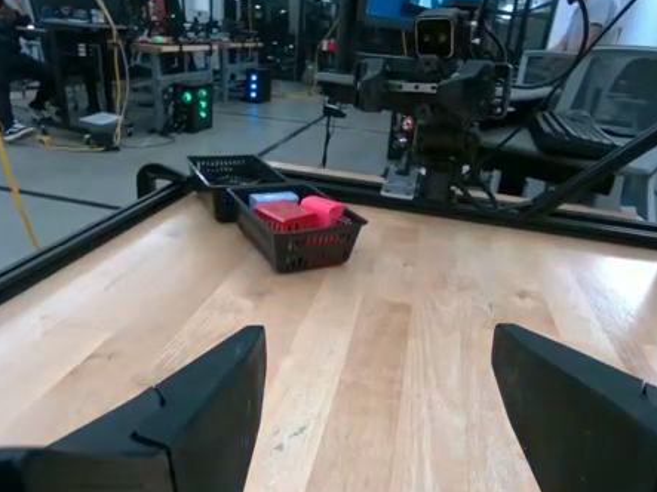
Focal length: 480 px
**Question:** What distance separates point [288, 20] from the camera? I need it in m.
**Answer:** about 5.231 m

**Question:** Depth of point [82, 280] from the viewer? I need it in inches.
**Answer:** about 18.2 in

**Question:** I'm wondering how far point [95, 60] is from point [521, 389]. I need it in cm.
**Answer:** about 481.0 cm

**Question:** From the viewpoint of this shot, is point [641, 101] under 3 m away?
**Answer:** yes

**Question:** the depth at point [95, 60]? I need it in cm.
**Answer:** about 413.8 cm

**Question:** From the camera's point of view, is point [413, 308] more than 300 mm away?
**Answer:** yes

